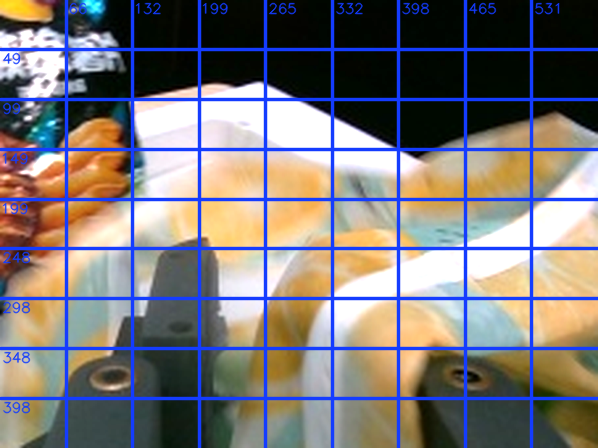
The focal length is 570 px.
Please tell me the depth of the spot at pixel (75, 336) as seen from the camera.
It's about 0.131 m away.
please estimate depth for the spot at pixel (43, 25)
That's 0.265 m.
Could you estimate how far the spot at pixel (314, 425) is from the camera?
Maybe 0.080 m.
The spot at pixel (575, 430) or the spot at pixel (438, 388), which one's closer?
The spot at pixel (438, 388), I think.
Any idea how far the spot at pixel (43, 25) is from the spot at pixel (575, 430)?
Around 0.270 m.
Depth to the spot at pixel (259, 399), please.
0.091 m from the camera.
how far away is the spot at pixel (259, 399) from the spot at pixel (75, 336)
Best guess: 0.063 m.
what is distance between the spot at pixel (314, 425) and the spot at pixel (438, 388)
Straight line: 0.018 m.
